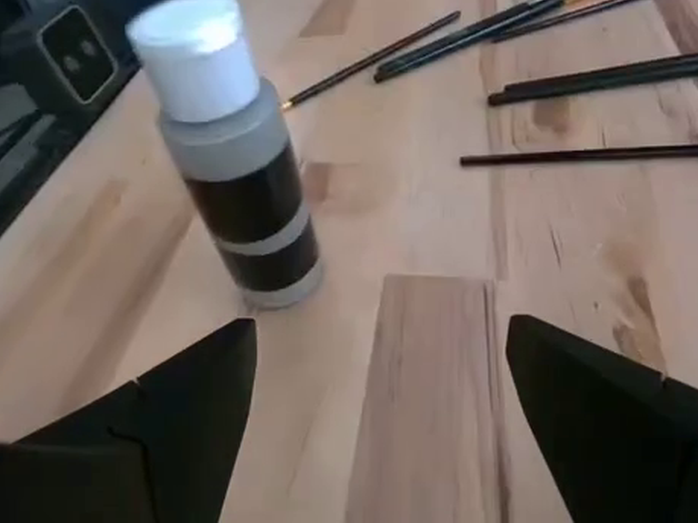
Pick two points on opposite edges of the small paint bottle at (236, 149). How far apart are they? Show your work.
Real size ≈ 3.2 cm
Opposite edges: (179, 169), (288, 132)
Apparent size = √((288 - 179)² + (169 - 132)²) = 115 px
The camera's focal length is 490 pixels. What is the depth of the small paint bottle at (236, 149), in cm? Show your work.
Distance from the camera = focal length · real size / apparent size = 490 · 3.2 / 115 = 13.6 cm
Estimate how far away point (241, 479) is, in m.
0.141
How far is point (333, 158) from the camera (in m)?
0.235
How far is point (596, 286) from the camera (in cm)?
16.8
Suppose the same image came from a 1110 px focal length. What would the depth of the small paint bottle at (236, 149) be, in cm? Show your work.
Distance from the camera = focal length · real size / apparent size = 1110 · 3.2 / 115 = 30.9 cm
